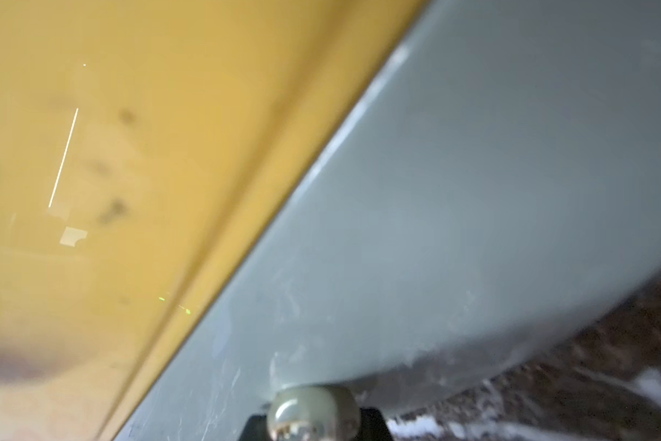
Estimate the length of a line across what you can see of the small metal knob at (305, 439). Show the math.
Actual size ~ 1.9 cm
Edges: (269, 439), (356, 439)
Size in the image = 356 - 269 = 87 px
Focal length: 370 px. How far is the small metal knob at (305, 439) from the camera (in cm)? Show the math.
Depth = focal length * actual size / size in the image = 370 * 1.9 / 87 = 8.1 cm
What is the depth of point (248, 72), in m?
0.037
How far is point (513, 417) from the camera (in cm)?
10.5
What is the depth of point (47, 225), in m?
0.046
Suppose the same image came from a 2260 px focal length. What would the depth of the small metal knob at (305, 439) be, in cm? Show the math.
Depth = focal length * actual size / size in the image = 2260 * 1.9 / 87 = 49.4 cm
